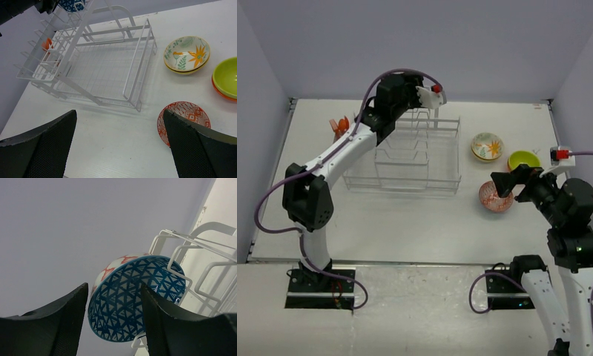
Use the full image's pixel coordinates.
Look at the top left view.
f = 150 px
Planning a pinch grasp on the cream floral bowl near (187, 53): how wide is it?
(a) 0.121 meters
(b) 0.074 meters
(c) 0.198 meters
a
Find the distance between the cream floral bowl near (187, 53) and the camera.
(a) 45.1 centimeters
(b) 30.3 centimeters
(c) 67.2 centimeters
a
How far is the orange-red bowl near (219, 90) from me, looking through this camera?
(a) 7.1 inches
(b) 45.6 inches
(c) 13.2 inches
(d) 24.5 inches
c
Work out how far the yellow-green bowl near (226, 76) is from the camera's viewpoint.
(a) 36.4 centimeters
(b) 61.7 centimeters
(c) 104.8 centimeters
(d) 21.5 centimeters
a
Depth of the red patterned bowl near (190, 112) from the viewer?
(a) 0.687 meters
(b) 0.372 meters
b
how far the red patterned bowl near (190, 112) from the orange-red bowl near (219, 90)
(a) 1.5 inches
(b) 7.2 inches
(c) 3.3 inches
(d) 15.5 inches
c
